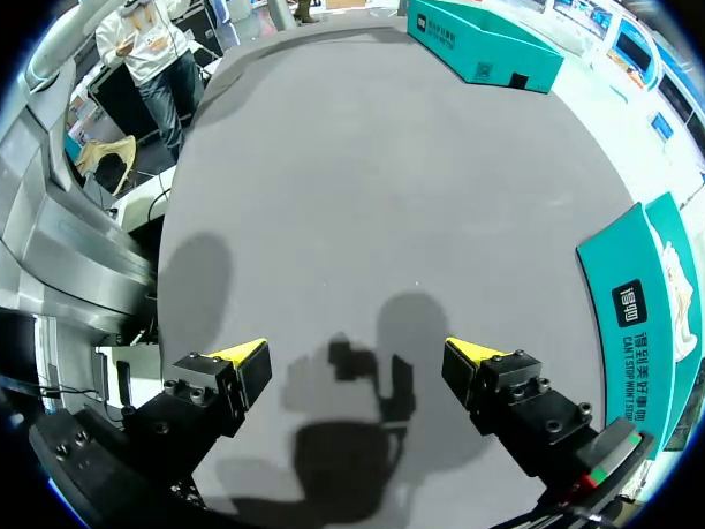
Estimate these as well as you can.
Measured from the camera, pixel column 207, row 240 is 295 millimetres away.
As the crow flies, pixel column 336, row 181 to pixel column 398, row 422 is 295 millimetres.
Relative to the camera, pixel column 158, row 186 sits at a depth of 636 millimetres.
Of pixel column 338, row 278 and pixel column 336, row 181, nearest the camera position is pixel column 338, row 278.
In camera coordinates, pixel column 160, row 297 has a depth of 273 millimetres.
In this image, the depth of pixel column 398, row 422 is roughly 211 millimetres.
Pixel column 338, row 278 lies at a distance from pixel column 529, row 361 of about 215 millimetres.
